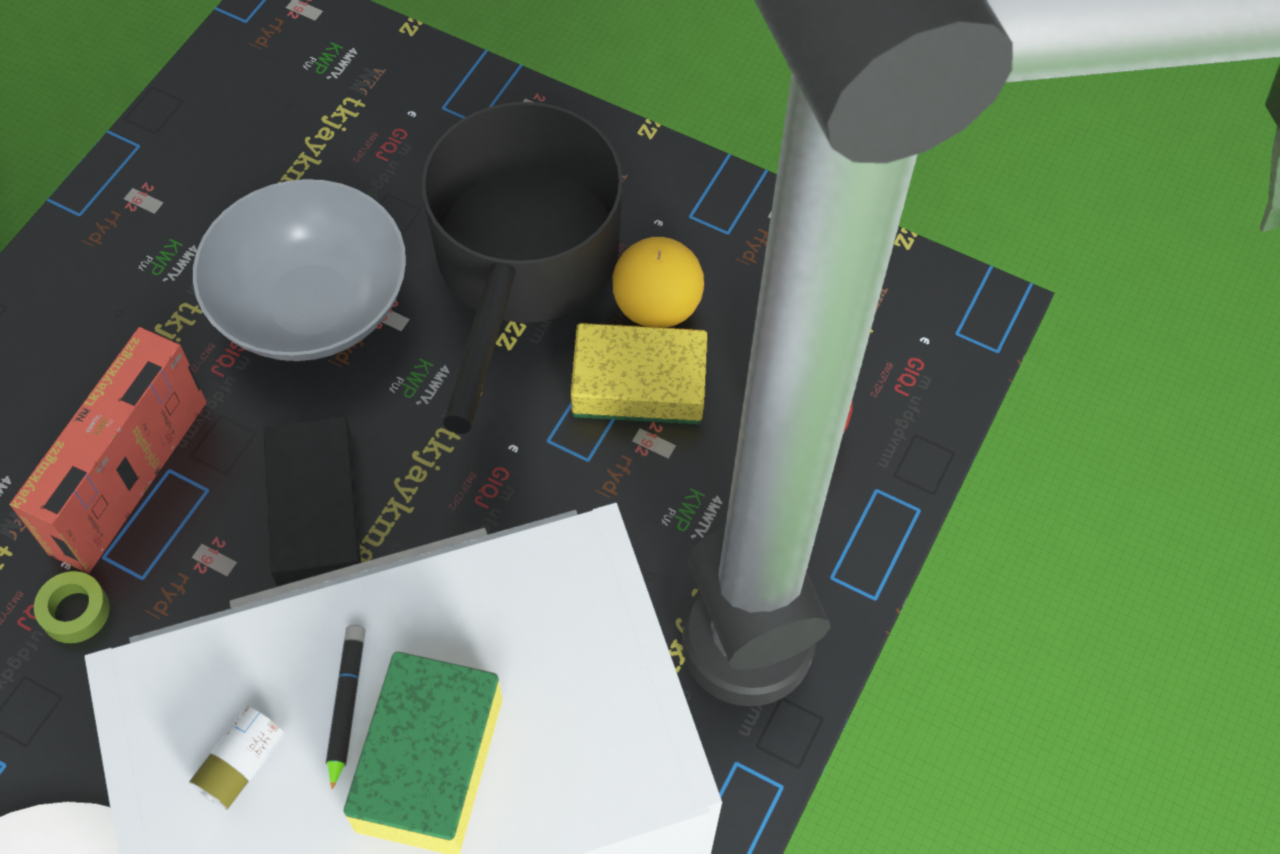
more distant of the bowl seen at (299, 269) / the battery seen at (236, 758): bowl
camera depth of the sponge seen at (424, 753) (feet): 2.8
which farther the box seen at (110, 451) vs the spot at pixel (567, 78): spot at pixel (567, 78)
depth reading for the spot at pixel (541, 57) (feet): 9.1
the spot at pixel (733, 675) depth from viewpoint (feet): 4.0
